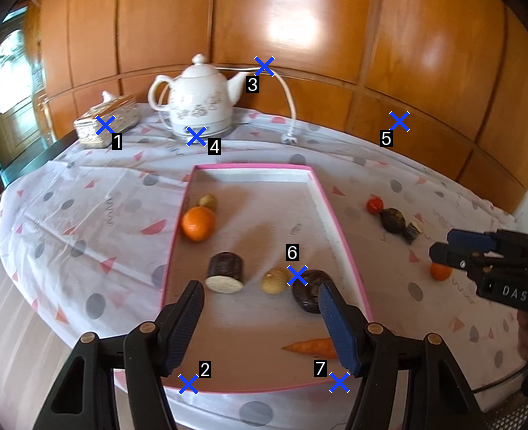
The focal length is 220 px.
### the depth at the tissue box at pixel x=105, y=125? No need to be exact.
Estimated at 16 in.

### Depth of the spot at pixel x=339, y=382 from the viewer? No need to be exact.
Approximately 6 in.

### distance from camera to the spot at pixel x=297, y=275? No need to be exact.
Somewhere near 9 in.

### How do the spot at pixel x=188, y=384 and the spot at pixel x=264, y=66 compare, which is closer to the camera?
I'd say the spot at pixel x=188, y=384.

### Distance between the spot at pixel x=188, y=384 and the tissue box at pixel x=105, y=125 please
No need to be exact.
Looks like 23 in.

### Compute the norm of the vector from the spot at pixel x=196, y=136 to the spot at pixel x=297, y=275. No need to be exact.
roughly 15 in

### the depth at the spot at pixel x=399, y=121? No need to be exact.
Around 17 in.

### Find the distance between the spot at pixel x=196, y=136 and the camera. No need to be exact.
Its depth is about 18 in.

